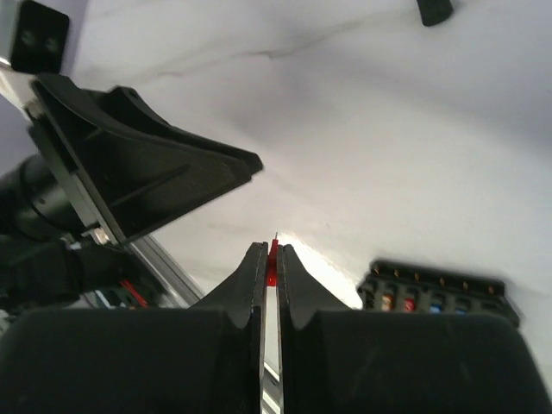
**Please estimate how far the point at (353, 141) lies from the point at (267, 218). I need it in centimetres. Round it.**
Estimated: 11 cm.

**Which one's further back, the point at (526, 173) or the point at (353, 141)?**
It's the point at (353, 141).

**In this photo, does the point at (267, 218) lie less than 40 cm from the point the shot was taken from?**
yes

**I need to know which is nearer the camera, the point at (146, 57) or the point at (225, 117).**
The point at (225, 117) is nearer.

